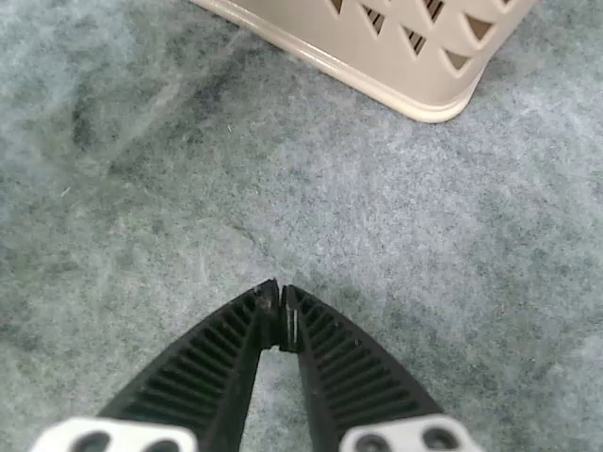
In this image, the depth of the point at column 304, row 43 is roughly 0.172 m.
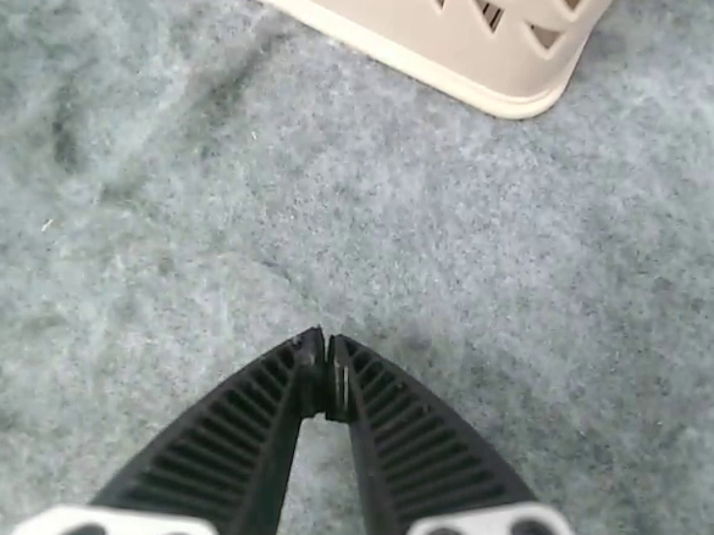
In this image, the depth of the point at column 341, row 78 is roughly 0.173 m.
